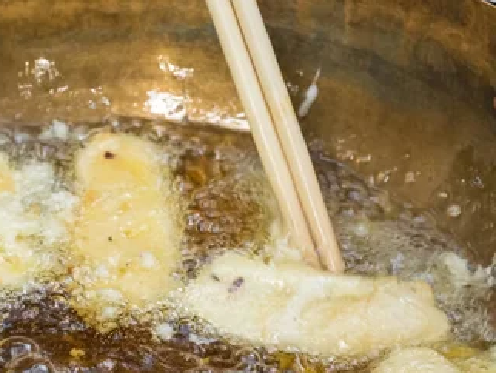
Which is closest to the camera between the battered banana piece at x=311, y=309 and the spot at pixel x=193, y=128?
the battered banana piece at x=311, y=309

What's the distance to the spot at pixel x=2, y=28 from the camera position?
89.1 cm

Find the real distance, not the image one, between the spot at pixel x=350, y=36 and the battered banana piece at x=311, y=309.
16.8 cm

